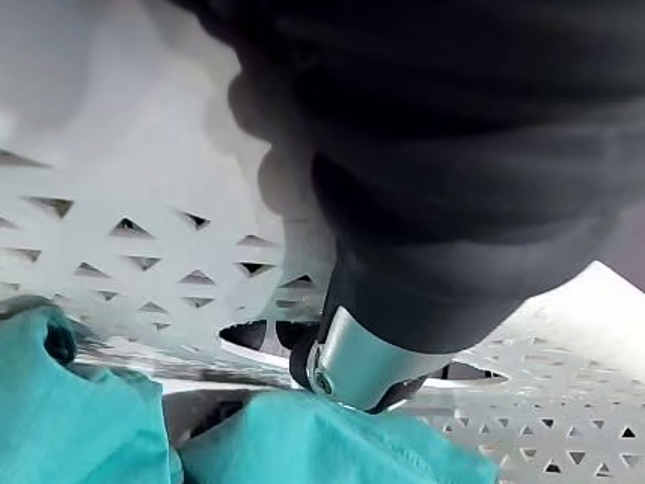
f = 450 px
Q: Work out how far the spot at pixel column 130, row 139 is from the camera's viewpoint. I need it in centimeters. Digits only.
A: 7
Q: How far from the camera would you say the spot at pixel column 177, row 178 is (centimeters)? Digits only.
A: 7
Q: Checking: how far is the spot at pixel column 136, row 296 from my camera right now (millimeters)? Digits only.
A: 96
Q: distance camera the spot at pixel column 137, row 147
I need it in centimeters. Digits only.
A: 7
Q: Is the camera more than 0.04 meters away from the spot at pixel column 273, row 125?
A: Yes
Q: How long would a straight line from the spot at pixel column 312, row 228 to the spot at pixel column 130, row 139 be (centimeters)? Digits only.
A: 4
